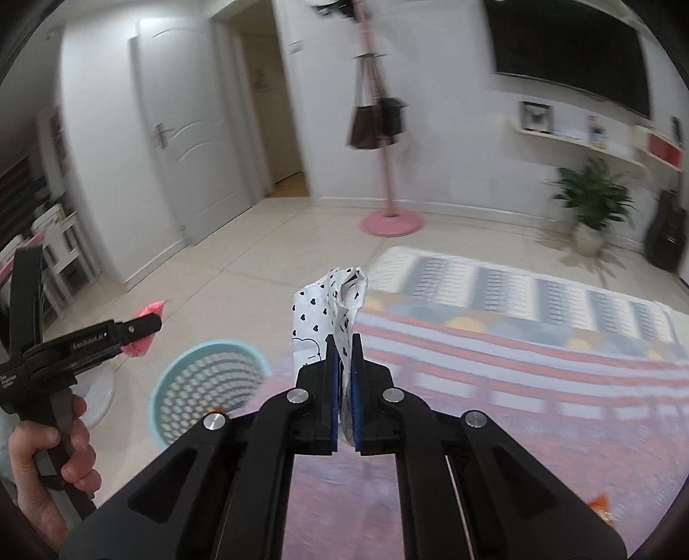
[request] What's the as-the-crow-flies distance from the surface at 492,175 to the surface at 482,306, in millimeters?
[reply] 1292
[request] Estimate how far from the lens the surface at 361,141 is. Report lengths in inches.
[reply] 48.4
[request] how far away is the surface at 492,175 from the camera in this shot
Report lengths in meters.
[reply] 1.291
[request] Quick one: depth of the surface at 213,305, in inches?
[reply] 46.0
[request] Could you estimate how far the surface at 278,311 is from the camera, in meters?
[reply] 1.066
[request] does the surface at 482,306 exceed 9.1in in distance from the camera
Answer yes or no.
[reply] yes
